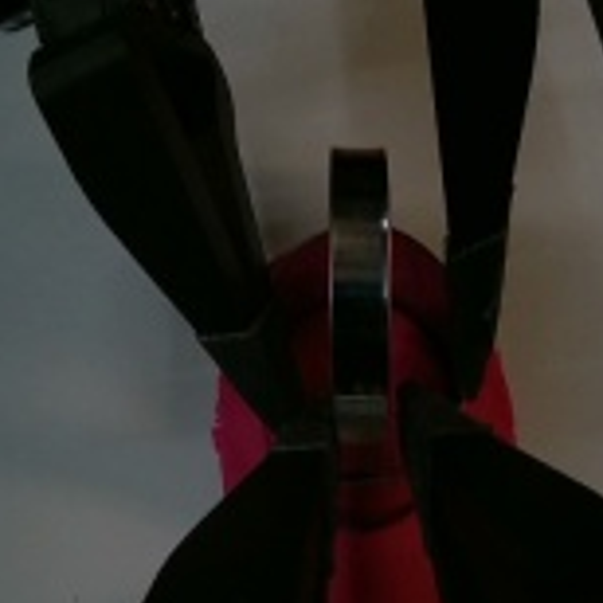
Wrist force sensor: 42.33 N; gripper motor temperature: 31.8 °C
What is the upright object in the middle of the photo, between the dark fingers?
a shiny metal band or ring

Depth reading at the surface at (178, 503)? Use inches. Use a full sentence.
In this image, the depth of the surface at (178, 503) is roughly 6.0 inches.

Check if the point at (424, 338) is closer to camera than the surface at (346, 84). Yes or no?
Yes

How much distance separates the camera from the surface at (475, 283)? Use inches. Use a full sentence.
The surface at (475, 283) appears at a camera distance of 5.0 inches.

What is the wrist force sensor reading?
42.33 N

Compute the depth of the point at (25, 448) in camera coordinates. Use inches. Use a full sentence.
From the lens, the point at (25, 448) is about 6.2 inches away.

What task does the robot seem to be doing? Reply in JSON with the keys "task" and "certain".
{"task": "gripping or positioning a metal band over a red object", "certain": false}

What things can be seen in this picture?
Dark gripper fingers, a shiny metal band, and a red and pink object are in view against a pale background.

